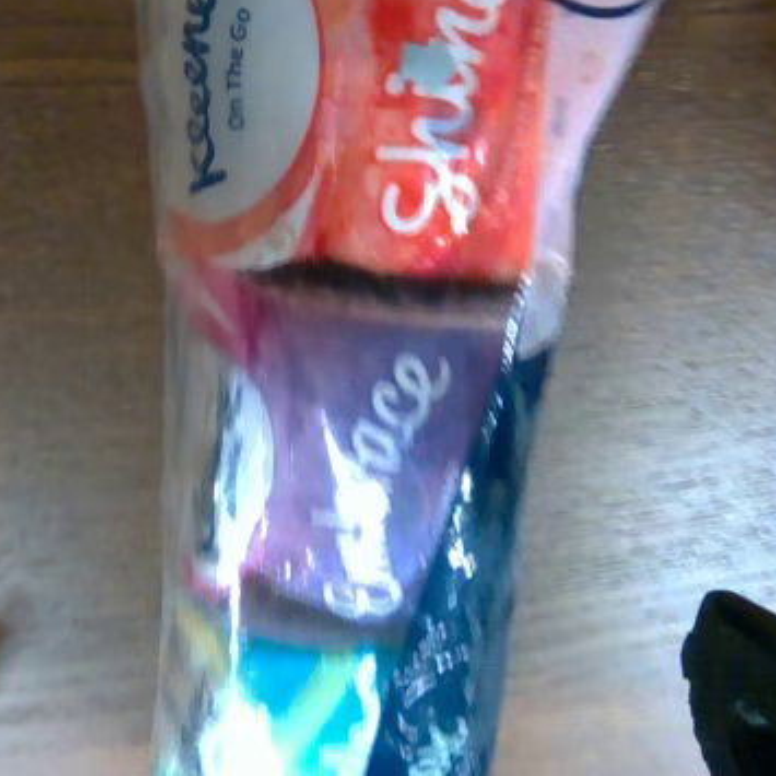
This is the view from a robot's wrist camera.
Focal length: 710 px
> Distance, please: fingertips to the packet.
Roughly 7 cm
